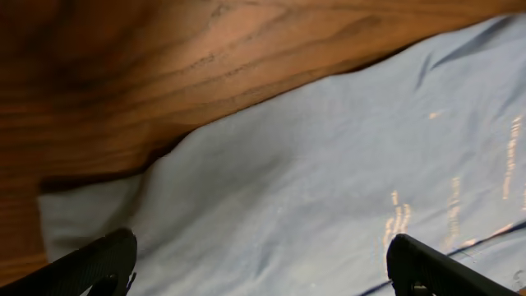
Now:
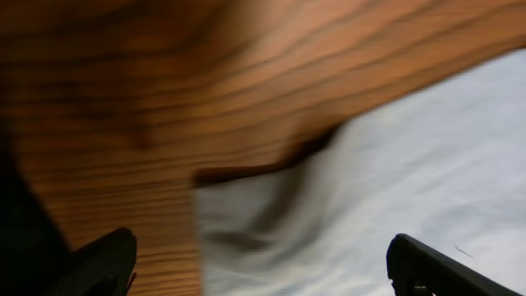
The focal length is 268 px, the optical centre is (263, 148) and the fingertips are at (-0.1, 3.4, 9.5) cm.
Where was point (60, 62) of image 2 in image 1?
out of view
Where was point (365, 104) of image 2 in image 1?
[209, 116]
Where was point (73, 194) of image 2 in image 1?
out of view
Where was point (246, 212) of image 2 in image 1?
[99, 216]
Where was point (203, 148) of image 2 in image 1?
[47, 156]
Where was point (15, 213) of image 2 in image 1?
out of view
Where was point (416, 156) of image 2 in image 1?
[261, 161]
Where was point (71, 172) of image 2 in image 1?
out of view
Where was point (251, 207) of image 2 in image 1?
[104, 212]
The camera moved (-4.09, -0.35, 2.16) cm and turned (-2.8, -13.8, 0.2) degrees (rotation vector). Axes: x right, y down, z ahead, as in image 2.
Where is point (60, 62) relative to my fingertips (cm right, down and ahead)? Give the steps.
Same point in image 1: out of view, so can't triangulate
Estimated depth ≈ 10.0 cm
Right of the camera = (x − centre x) × depth / focal length = (60 − 263) × 10.0 / 268 = -7.6 cm
Down from the camera = (y − centre y) × depth / focal length = (62 − 148) × 10.0 / 268 = -3.2 cm
From the fingertips = (right, down, depth) − fingertips = (-7.6, -3.2, 10.0) − (-0.1, 3.4, 9.5) = (-7.5, -6.6, 0.5) cm
Between the fingers? no
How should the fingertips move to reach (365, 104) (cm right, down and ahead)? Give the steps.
Same point in image 1: (209, 116)
Lens distortion: small
Without the rotation = (209, 116) rotated by (2.8, 13.8, -0.2) degrees = (274, 103)
Parallax in x = 274 − 365 = -91 px
Pixels from centre = 274 − 263 = 11 px
Depth = (focal length × move right − pixels from centre × move ahead) / parallax = (268 × (-4.09) − 11 × 2.16) / (-91) = (-1096.12 − 23.76) / (-91) = -1119.88 / (-91) = 12.3 cm
Right of the camera = (x − centre x) × depth / focal length = (365 − 263) × 12.3 / 268 = 4.7 cm
Down from the camera = (y − centre y) × depth / focal length = (104 − 148) × 12.3 / 268 = -2.0 cm
From the fingertips = (right, down, depth) − fingertips = (4.7, -2.0, 12.3) − (-0.1, 3.4, 9.5) = (4.8, -5.4, 2.8) cm
Between the fingers? no
